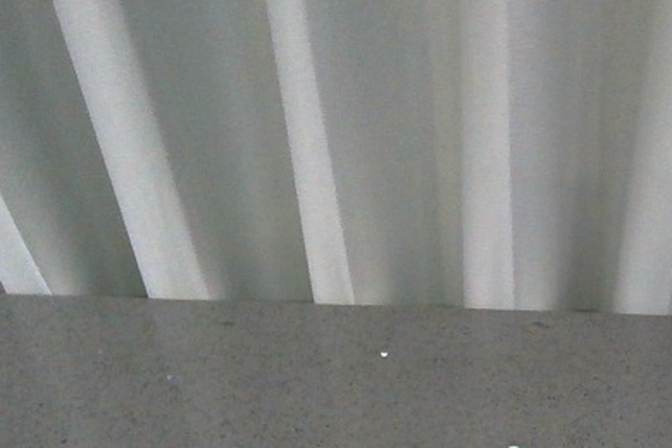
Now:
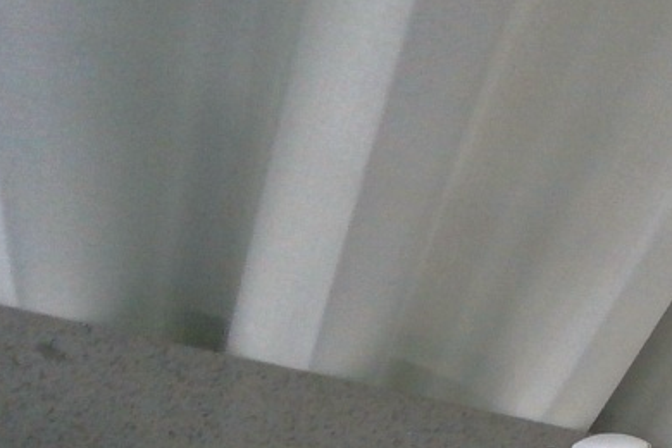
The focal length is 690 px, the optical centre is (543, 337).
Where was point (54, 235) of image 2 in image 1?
[531, 262]
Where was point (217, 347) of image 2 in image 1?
[605, 310]
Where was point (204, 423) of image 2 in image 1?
[628, 344]
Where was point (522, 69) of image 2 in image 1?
out of view
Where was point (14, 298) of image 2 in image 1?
[513, 304]
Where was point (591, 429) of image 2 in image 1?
out of view
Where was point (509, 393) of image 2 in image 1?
out of view
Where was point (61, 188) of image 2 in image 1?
[534, 235]
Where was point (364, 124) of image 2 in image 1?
out of view
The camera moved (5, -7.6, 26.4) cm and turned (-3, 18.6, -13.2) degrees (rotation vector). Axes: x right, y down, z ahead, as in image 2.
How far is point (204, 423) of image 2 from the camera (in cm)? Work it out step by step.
In image 1: (628, 344)
Lens distortion: small
With the camera's turn undone = (628, 344) rotated by (3, -18.6, 13.2) degrees = (404, 301)
Disparity in x = 404 - 204 = 200 px
Pixels from centre = 404 - 543 = -139 px
Depth = (focal length · move right - pixels from centre · move ahead) / disparity = (690 · 5 - (-139) · 26.4) / 200 = (3450 - (-3669.6)) / 200 = 7119.6 / 200 = 35.6 cm
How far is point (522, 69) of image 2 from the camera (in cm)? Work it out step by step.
In image 1: out of view, so can't triangulate
Estimated depth ≈ 35.9 cm
